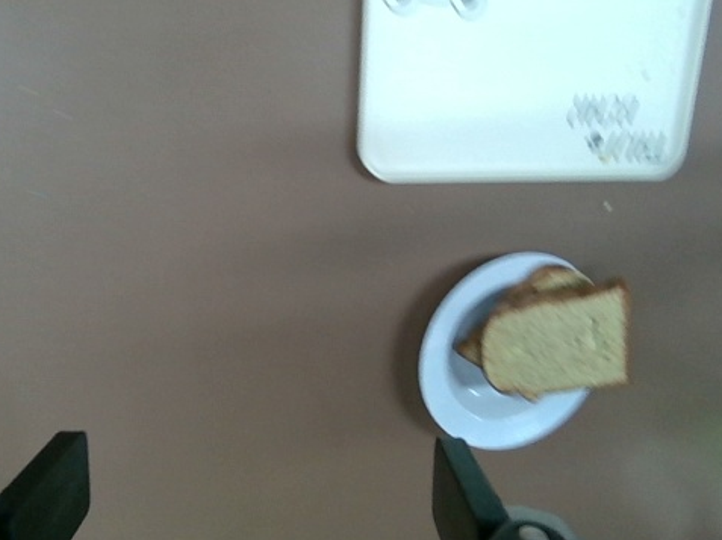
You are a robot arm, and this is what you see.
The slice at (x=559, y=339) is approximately 5.5 in in width.
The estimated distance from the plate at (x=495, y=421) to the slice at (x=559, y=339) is 5.0 in.
